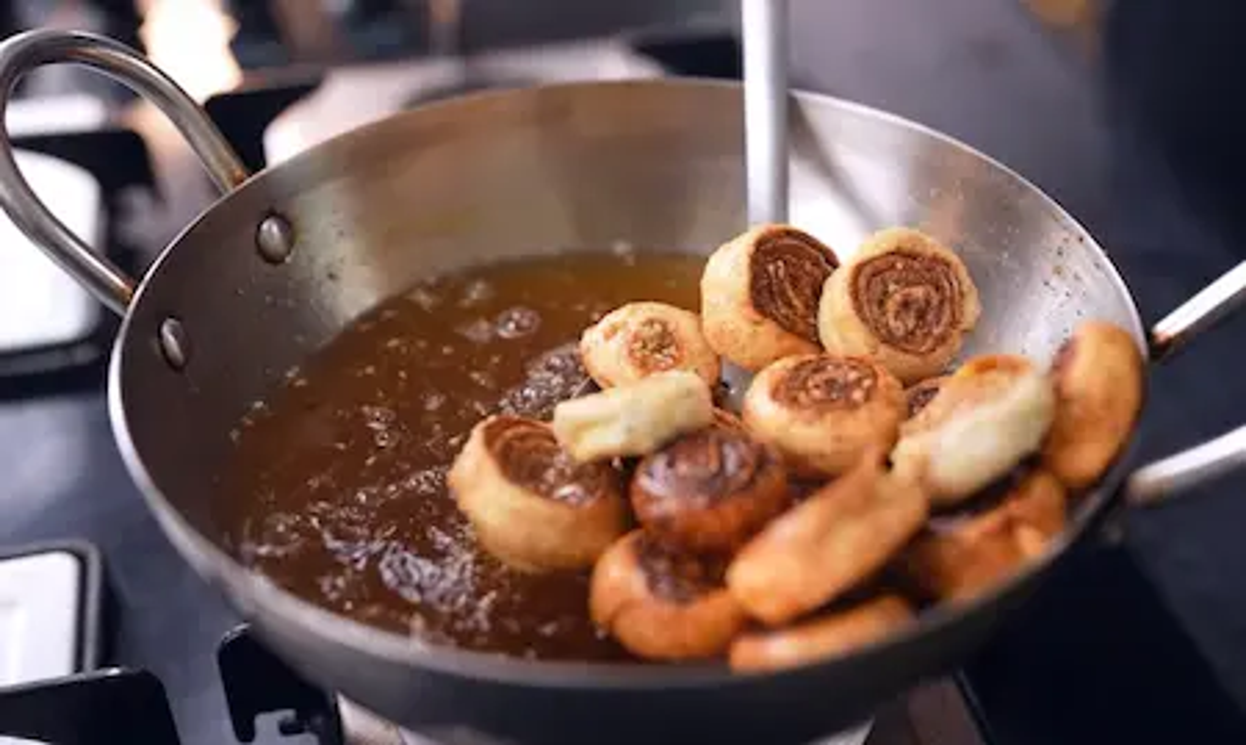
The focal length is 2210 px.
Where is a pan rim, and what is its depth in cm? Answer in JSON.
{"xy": [508, 668], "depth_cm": 55.1}
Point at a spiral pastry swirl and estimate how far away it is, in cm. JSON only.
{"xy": [826, 544], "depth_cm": 57.6}
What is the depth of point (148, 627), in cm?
77.1
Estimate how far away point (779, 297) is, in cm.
72.7
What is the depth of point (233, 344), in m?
0.766
